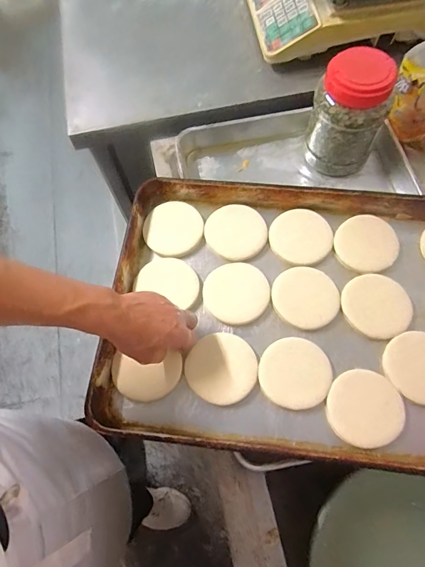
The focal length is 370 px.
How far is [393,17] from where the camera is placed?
786mm

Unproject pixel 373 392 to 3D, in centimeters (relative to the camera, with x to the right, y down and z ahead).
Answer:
(22.2, 15.0, 50.9)

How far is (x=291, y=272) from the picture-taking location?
59.6cm

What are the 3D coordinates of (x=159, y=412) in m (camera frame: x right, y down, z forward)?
(-0.074, 0.180, 0.517)

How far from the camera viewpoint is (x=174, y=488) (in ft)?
3.994

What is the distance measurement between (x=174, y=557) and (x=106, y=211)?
1.399 m

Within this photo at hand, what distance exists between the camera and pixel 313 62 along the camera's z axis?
2.732 ft

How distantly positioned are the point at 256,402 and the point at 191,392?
0.092 meters

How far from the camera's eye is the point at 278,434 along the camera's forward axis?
514mm

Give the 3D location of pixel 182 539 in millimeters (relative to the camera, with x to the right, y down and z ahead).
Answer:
(-97, 813, 1177)

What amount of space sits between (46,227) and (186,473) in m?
1.270

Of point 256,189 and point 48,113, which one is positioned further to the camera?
point 48,113

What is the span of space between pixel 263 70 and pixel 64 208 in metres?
1.254

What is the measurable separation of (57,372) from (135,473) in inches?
18.81

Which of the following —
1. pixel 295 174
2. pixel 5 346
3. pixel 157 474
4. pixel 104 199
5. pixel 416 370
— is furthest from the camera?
pixel 104 199

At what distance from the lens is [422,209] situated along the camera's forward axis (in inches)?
24.54

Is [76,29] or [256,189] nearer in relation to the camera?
[256,189]

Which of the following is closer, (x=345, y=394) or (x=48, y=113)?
(x=345, y=394)

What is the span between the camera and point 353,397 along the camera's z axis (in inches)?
20.12

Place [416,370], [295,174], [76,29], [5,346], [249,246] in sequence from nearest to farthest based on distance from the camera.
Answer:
[416,370]
[249,246]
[295,174]
[76,29]
[5,346]

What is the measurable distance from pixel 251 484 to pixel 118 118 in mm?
721

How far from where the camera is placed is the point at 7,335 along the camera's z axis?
1499mm

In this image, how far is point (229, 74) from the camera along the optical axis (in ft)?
2.754
